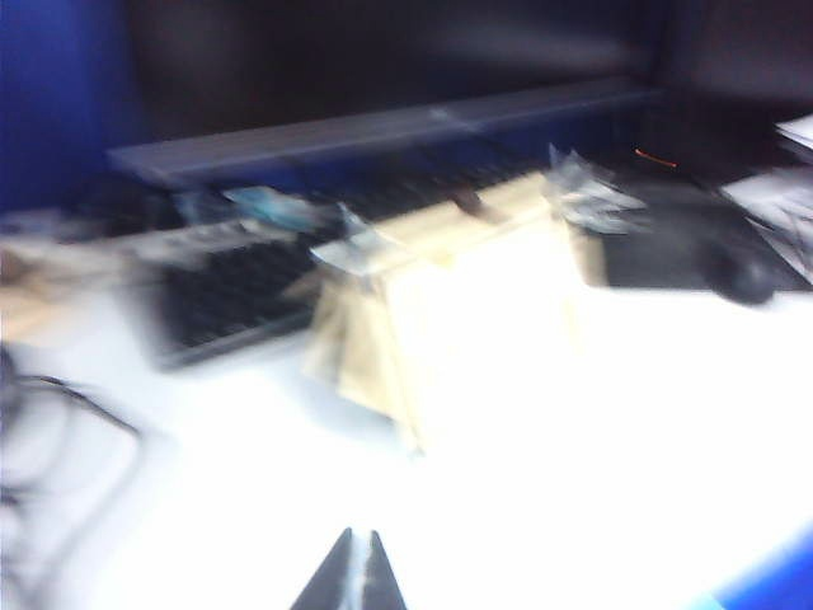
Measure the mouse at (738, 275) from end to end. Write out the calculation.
Actual size ~ 7.8 cm
Edge pixels: (698, 264), (774, 286)
Size in pixels = sqrt((774 - 698)**2 + (286 - 264)**2) = 79 px
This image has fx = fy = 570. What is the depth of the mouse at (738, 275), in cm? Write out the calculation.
Depth = focal length * actual size / size in pixels = 570 * 7.8 / 79 = 56.3 cm
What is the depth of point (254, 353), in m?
0.469
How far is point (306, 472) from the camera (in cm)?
37.5
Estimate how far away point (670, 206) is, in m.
0.747
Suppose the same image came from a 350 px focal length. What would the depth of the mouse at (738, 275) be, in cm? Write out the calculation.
Depth = focal length * actual size / size in pixels = 350 * 7.8 / 79 = 34.6 cm
